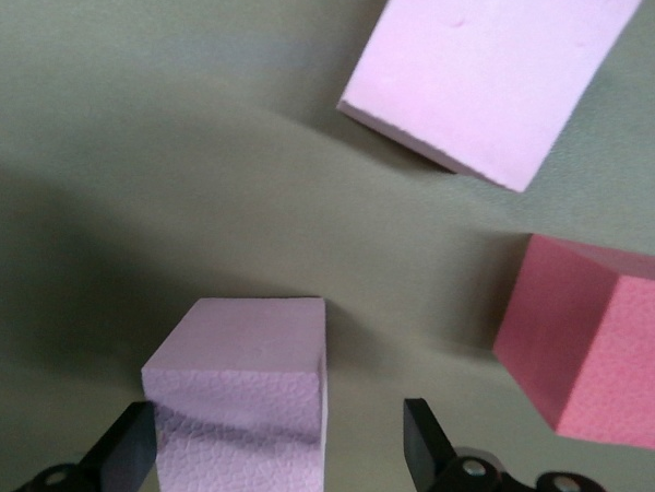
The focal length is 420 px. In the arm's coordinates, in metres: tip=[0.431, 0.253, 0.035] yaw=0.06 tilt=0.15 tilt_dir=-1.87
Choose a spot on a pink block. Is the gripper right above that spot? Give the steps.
Pink block: at (246, 401)
Spot straight below the gripper: (280, 405)
Error right in the picture: about -0.008 m
Error up in the picture: about 0.020 m
Picture right, in the arm's axes = (cos(yaw), sin(yaw)) = (cos(0.06), sin(0.06)) = (0.998, 0.060)
Picture up, in the arm's axes = (-sin(yaw), cos(yaw)) = (-0.060, 0.998)
Move = error right * picture right + error up * picture up = -0.008 * (0.998, 0.060) + 0.020 * (-0.060, 0.998) = (-0.009, 0.019) m
Goal = tip + move = (0.431, 0.253) + (-0.009, 0.019) = (0.422, 0.272) m
Length of the move = sqrt((-0.009)^2 + 0.019^2) = 0.021 m
Lined up (within 0.02 m)? 0.021 >= 0.02, so no
